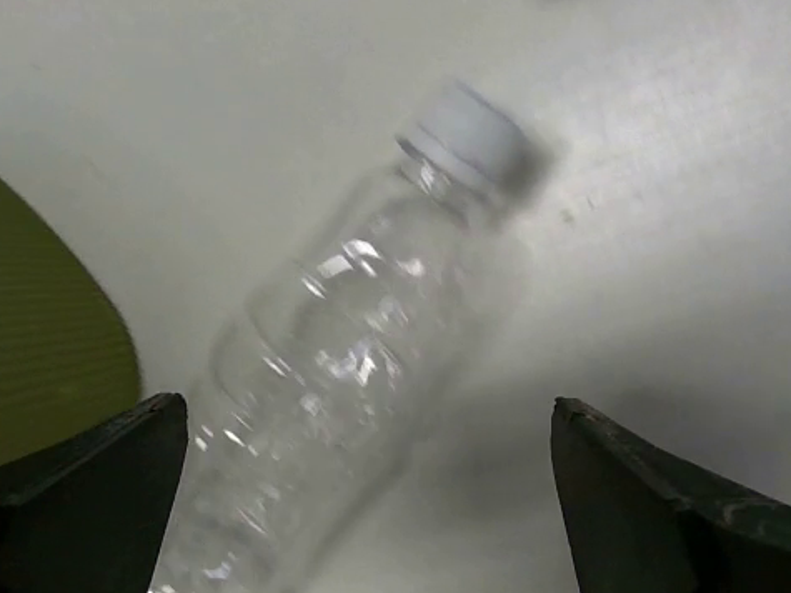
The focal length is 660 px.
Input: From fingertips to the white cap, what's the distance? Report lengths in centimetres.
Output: 8.5 centimeters
